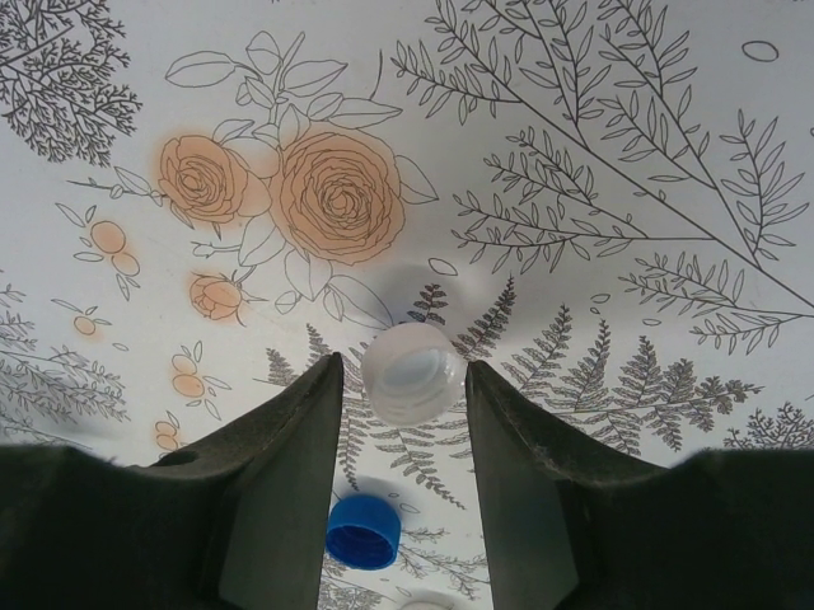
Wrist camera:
Q1. How far does the blue cap near (x=363, y=536) lie from the point of view of this shot? [inches] Number only.
A1. 8

Q2. Is the breadth of the white bottle cap near (x=413, y=374) smaller than 0.5 inches?
A2. Nope.

Q3. What distance is the white bottle cap near (x=413, y=374) from the camera at? [inches] Number only.
A3. 6

Q4. How far is the blue cap near (x=363, y=536) away from the white bottle cap near (x=413, y=374)? [inches] Number only.
A4. 4

